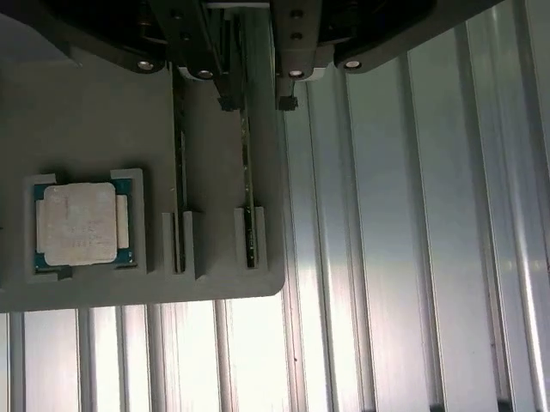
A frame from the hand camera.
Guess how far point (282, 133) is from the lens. 20.4 cm
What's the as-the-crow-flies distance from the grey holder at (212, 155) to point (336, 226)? 8.4 cm
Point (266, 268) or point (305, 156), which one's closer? point (266, 268)
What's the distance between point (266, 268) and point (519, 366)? 16.3 cm
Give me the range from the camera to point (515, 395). 19.6 cm
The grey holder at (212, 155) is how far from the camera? 19.4 cm
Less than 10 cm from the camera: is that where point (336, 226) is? no
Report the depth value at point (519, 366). 19.7 cm
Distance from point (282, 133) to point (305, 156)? 1.9 cm
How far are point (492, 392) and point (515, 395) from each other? 1.3 cm
